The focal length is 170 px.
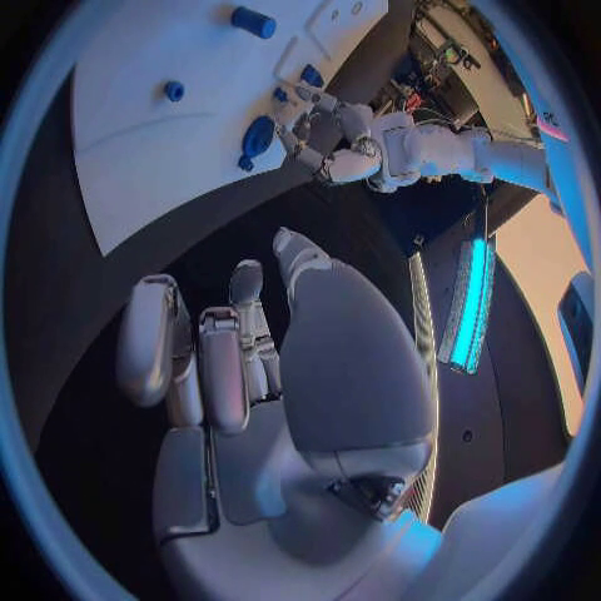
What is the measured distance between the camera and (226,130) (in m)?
0.164

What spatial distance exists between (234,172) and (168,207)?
4.94 inches

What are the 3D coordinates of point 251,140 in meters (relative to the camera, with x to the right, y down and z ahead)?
(-0.068, -0.190, 0.206)

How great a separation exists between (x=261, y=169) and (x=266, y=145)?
0.305ft

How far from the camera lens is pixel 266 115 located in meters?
0.197

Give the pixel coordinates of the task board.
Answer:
[163,149]

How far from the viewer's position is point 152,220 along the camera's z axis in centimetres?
16.0

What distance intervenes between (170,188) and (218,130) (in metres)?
0.081

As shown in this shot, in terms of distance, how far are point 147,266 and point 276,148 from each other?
0.988 feet

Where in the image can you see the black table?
(45, 328)

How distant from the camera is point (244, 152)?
0.217m

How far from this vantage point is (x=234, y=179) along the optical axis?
0.264 meters

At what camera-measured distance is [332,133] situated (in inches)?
18.96

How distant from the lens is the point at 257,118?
18.9 centimetres

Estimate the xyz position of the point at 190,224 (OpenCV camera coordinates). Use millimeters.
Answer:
(-182, -102, 247)

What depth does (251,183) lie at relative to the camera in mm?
327
